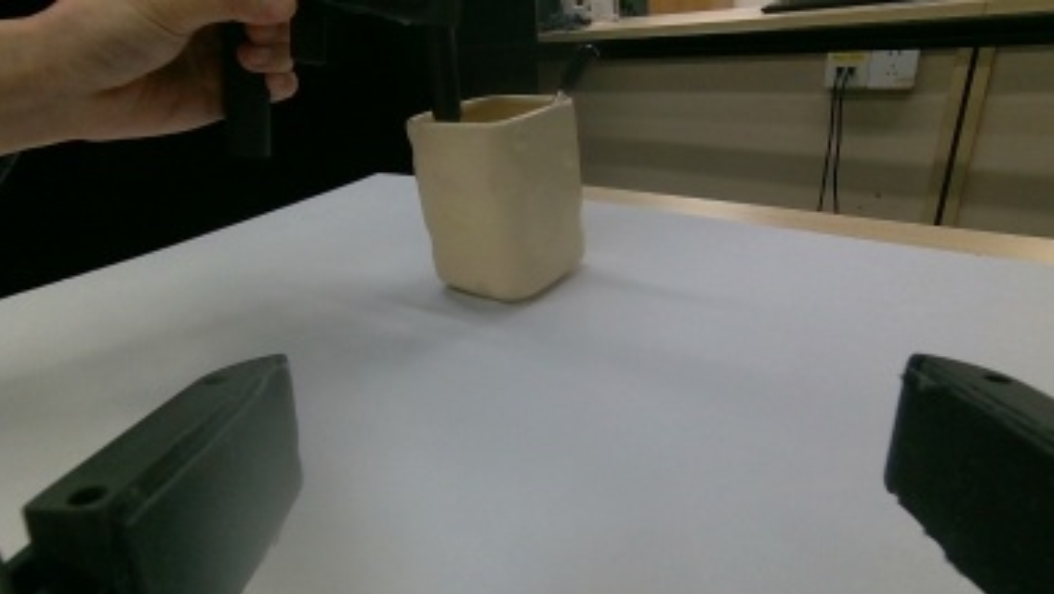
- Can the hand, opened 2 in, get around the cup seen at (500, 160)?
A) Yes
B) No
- B
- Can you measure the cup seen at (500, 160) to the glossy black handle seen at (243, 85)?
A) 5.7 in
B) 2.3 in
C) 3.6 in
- A
